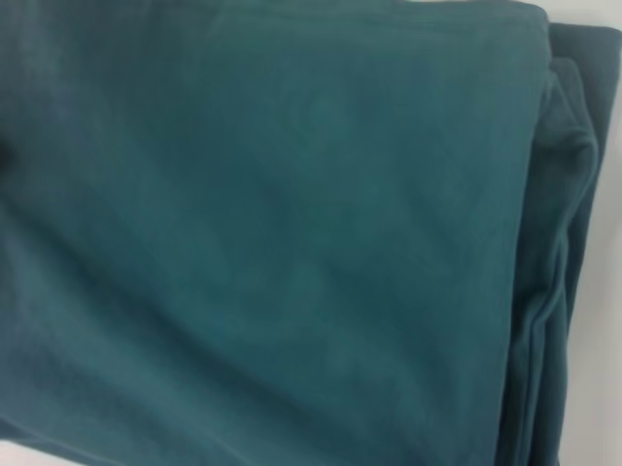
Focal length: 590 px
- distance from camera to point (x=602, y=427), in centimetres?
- In this image, the depth of point (x=602, y=427) is roughly 22.9cm.
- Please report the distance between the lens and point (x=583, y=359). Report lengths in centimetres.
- Point (x=583, y=359) appears at a camera distance of 23.3cm.
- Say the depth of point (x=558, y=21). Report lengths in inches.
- The camera is separated from point (x=558, y=21) by 9.7in.
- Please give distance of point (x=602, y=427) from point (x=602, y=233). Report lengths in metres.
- Measured point to point, point (x=602, y=427) and point (x=602, y=233) are 0.075m apart.
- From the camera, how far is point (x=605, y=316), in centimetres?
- Point (x=605, y=316) is at a depth of 23.3cm.
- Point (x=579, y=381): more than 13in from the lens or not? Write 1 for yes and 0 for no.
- 0
